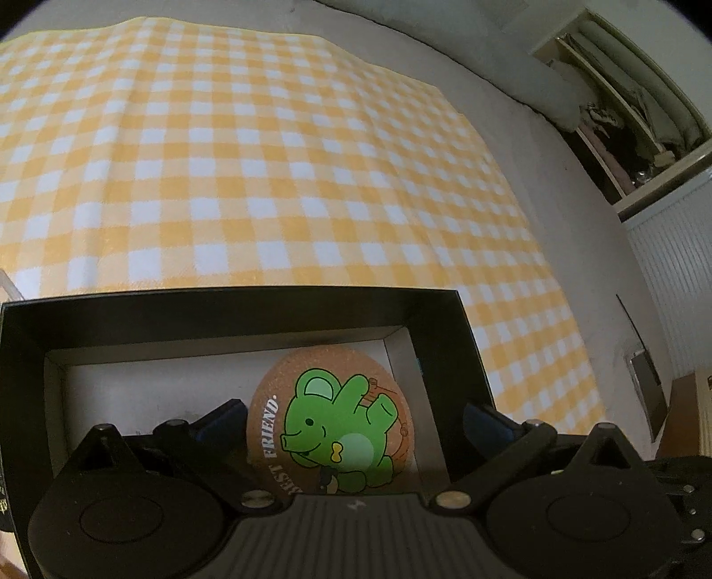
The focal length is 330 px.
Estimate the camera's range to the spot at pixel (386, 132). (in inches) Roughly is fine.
~13 in

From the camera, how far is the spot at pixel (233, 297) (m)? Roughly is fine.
~0.12 m

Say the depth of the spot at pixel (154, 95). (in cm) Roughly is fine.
~20 cm

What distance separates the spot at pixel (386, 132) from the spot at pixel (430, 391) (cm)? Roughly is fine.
~29 cm

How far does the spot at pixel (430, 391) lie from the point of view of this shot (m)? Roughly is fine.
~0.18 m

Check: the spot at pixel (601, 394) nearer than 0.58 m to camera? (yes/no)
yes

